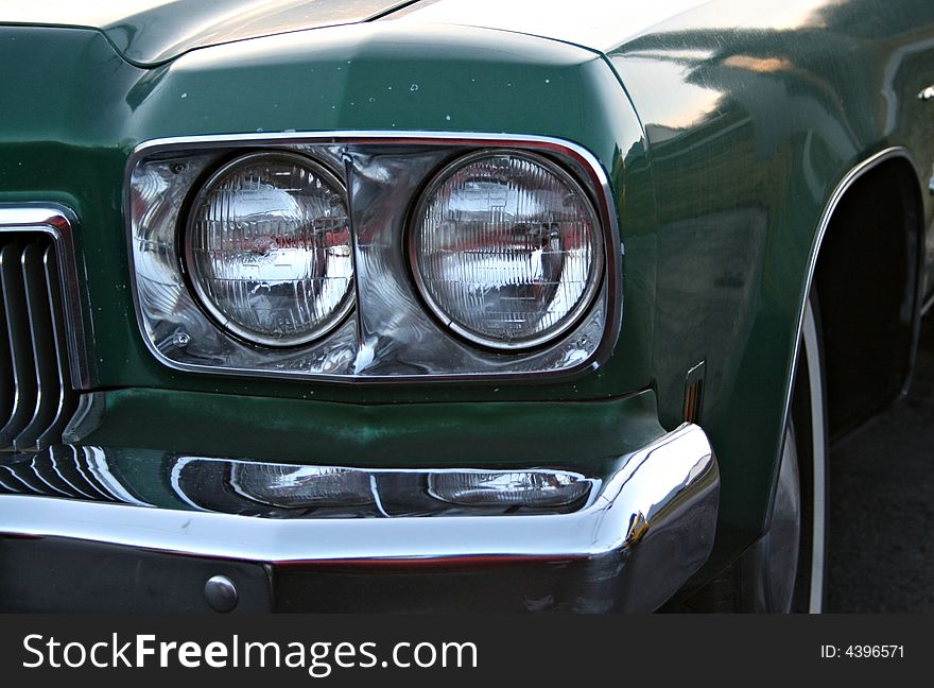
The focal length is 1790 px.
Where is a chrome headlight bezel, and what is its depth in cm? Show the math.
Pixel: (380, 263)
Opposite edges: (130, 246), (618, 289)
Span in the image = √((618 - 130)² + (289 - 246)²) = 490 px
Actual span ≈ 34.6 cm
Distance = focal length × actual span / span in the image = 1790 × 34.6 / 490 = 126.4 cm
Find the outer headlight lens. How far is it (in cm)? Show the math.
Pixel: (505, 248)
Opposite edges: (459, 159), (552, 338)
Span in the image = √((552 - 459)² + (338 - 159)²) = 202 px
Actual span ≈ 14.0 cm
Distance = focal length × actual span / span in the image = 1790 × 14.0 / 202 = 124.1 cm
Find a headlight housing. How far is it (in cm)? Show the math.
Pixel: (363, 259)
Opposite edges: (130, 246), (618, 272)
Span in the image = √((618 - 130)² + (272 - 246)²) = 489 px
Actual span ≈ 34.6 cm
Distance = focal length × actual span / span in the image = 1790 × 34.6 / 489 = 126.7 cm
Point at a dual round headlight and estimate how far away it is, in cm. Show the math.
Pixel: (455, 245)
Opposite edges: (185, 245), (602, 252)
Span in the image = √((602 - 185)² + (252 - 245)²) = 417 px
Actual span ≈ 29.4 cm
Distance = focal length × actual span / span in the image = 1790 × 29.4 / 417 = 126.2 cm
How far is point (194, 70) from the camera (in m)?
1.273
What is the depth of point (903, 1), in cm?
165.9
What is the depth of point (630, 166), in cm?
122.1
